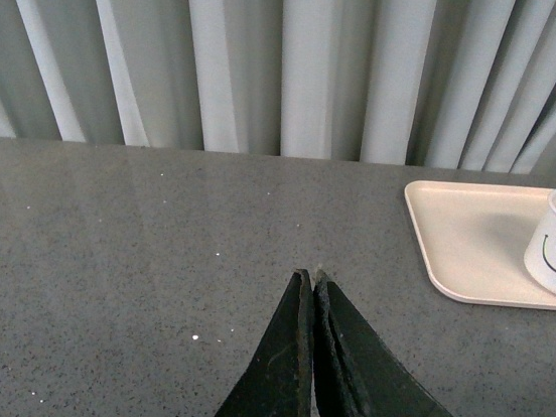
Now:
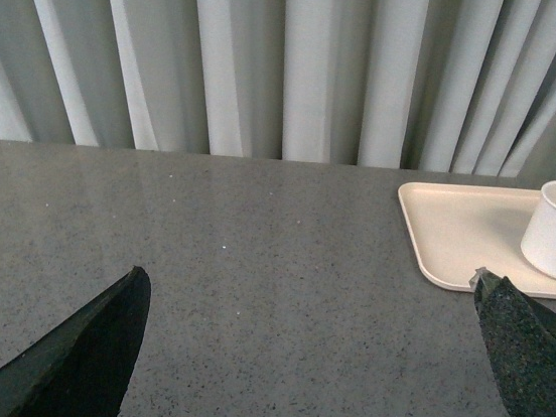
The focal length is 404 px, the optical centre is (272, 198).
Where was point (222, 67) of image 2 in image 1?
[215, 58]
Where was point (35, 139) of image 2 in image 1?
[19, 134]
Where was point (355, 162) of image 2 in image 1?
[357, 157]
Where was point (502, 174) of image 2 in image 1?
[514, 171]
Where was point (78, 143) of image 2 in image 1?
[64, 138]
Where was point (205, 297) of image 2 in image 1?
[197, 312]
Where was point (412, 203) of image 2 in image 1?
[419, 204]
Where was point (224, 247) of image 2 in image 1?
[217, 254]
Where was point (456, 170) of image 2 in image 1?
[466, 166]
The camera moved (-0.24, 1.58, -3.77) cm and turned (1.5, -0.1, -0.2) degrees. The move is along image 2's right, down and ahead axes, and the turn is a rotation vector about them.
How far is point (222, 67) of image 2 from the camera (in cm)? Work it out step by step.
In image 1: (215, 58)
Lens distortion: small
Without the rotation = (215, 58) rotated by (-1.5, 0.1, 0.2) degrees = (217, 70)
Shift in x = 217 - 222 = -5 px, too small to triangulate
Depth by eye ≈ 61.1 cm
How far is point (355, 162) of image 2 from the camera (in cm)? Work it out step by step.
In image 1: (357, 157)
Lens distortion: small
Without the rotation = (357, 157) rotated by (-1.5, 0.1, 0.2) degrees = (358, 168)
Shift in y = 168 - 162 = 6 px, too small to triangulate
Depth by eye ≈ 72.5 cm
